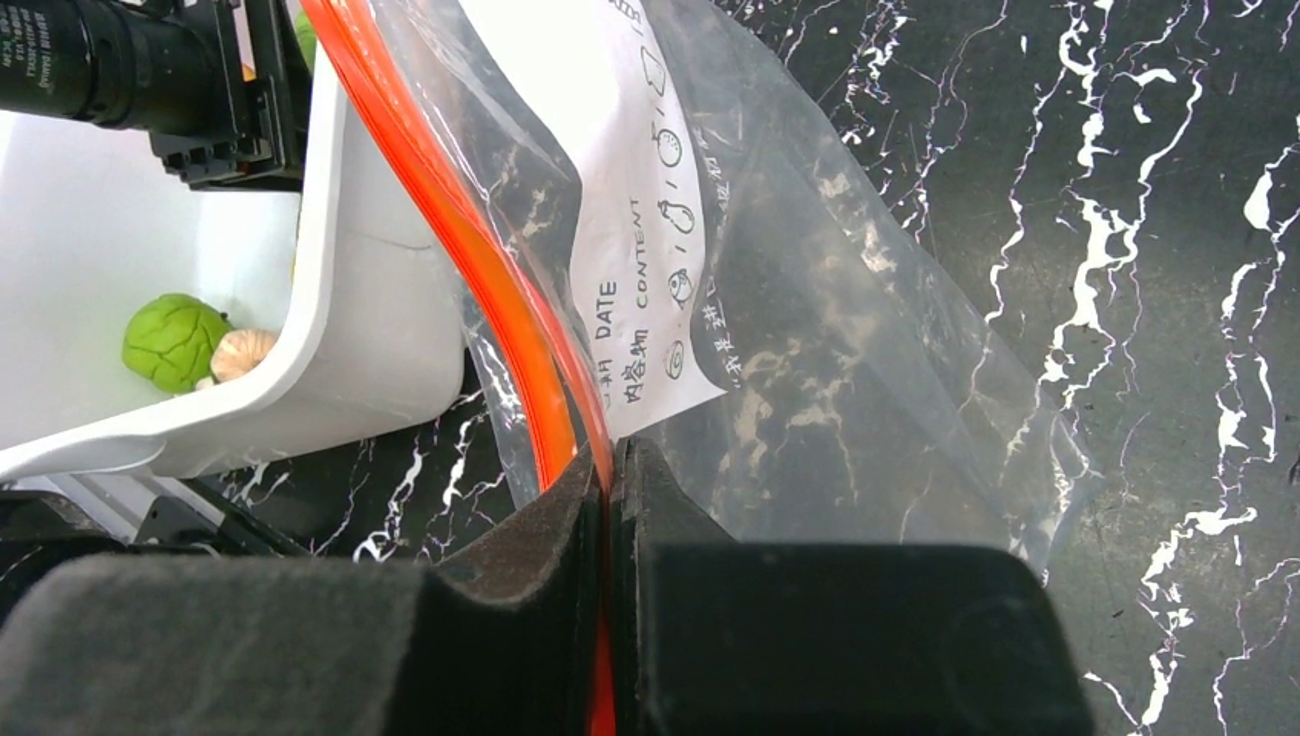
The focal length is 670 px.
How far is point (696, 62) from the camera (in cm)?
40.9
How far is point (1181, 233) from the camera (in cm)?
29.0
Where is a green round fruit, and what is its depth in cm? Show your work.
Position in the image: (178, 328)
Edges: (151, 382), (194, 297)
Size in pixels = sqrt((194 - 151)^2 + (382 - 297)^2) = 95 px
True size: about 6.6 cm
Depth = focal length * true size / size in pixels = 670 * 6.6 / 95 = 46.5 cm
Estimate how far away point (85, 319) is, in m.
0.456
